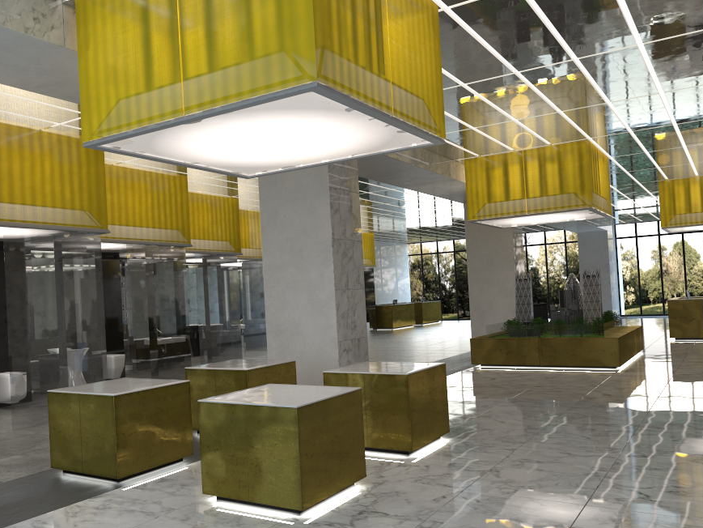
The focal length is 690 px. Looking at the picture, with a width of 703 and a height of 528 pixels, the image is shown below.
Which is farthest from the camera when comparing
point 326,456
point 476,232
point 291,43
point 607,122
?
point 476,232

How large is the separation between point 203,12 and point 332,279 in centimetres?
746

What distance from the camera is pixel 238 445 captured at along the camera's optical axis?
7318 millimetres

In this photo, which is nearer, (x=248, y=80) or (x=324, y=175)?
(x=248, y=80)

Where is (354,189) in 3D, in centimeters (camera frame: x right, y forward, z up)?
(3, 1478, 155)

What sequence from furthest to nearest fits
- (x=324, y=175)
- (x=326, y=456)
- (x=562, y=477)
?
1. (x=324, y=175)
2. (x=562, y=477)
3. (x=326, y=456)

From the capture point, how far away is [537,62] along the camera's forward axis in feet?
40.8

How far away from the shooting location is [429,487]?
8287 mm

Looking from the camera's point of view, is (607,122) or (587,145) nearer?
(607,122)

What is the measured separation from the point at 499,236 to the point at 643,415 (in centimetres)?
1387

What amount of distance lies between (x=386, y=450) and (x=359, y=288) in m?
5.15

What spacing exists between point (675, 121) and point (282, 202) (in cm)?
997

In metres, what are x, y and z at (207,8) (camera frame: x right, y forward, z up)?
(-1.41, 6.83, 2.55)

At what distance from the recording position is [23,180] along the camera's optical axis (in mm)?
12371

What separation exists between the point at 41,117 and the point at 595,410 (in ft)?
37.2

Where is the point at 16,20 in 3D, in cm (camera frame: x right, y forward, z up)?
(-366, 716, 272)

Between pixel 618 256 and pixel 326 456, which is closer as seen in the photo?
pixel 326 456

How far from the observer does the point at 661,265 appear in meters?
48.0

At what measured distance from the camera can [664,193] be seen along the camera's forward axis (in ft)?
95.0

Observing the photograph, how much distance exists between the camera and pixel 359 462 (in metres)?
8.20

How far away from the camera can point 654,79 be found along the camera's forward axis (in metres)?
14.5

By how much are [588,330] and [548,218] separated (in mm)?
3405

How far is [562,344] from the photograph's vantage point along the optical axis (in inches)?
787
